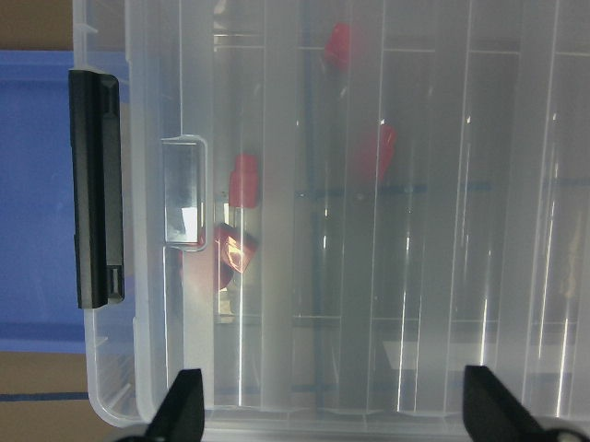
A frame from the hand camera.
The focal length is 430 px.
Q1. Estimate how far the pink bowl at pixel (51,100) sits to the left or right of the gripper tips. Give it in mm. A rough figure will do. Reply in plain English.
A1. I don't see a pink bowl.

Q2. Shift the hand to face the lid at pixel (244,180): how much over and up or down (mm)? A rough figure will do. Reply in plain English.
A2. To aim the arm at the lid at pixel (244,180), jog it 50mm left and 71mm up.

